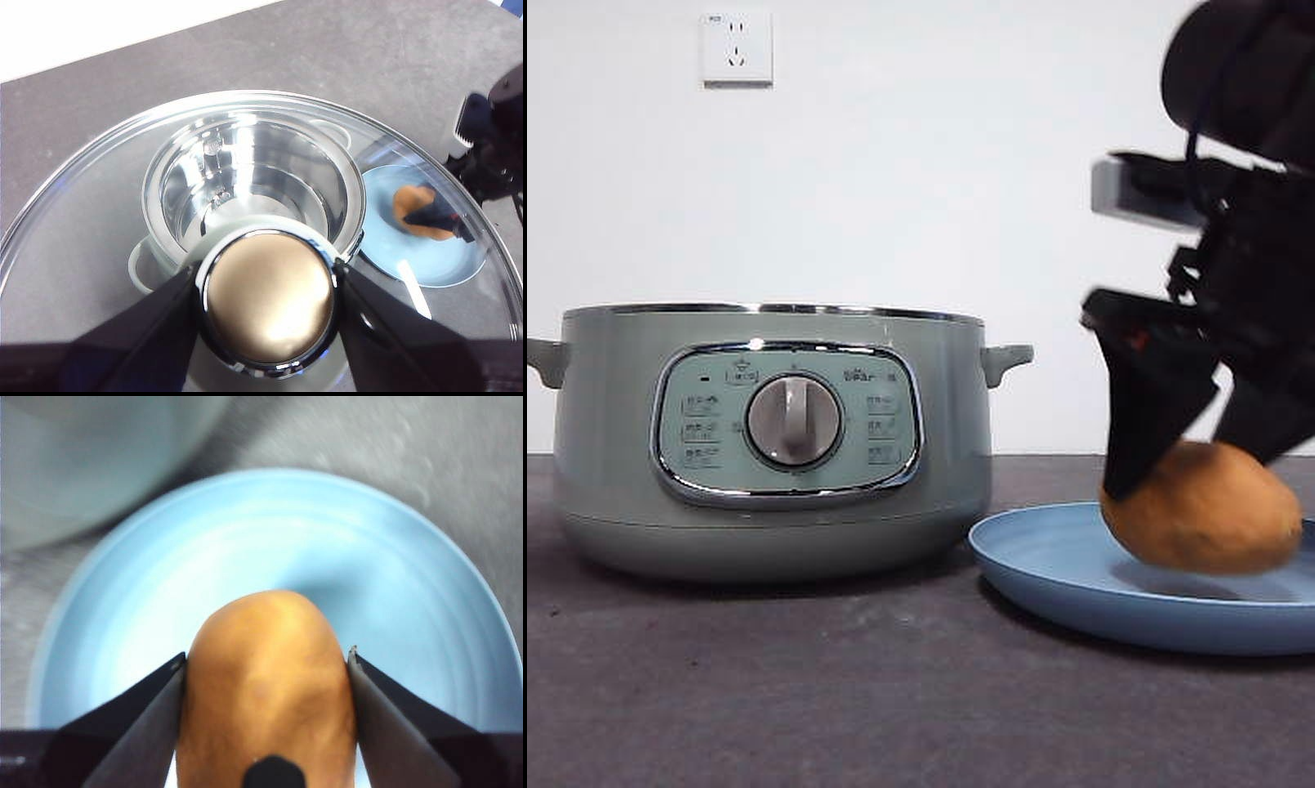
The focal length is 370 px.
The plate seen at (433, 261) lies at roughly 50.7 cm from the camera.
Point (26, 225) lies at roughly 15.9 cm from the camera.
The sage-green steamer seen at (254, 180) lies at roughly 47.5 cm from the camera.
